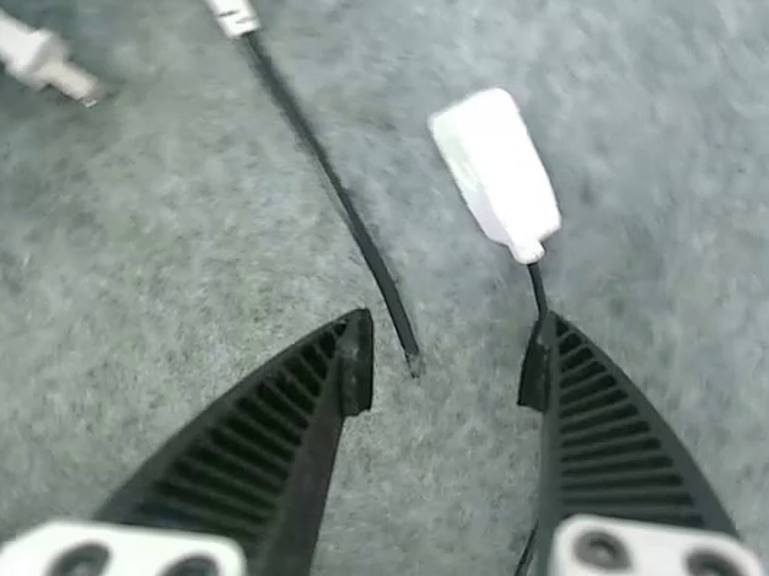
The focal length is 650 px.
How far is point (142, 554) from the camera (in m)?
0.067
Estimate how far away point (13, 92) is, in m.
0.197
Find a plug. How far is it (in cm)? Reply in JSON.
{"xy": [486, 147], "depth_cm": 20.4}
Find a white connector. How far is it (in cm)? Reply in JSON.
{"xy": [35, 54], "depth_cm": 18.0}
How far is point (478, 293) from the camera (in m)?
0.234
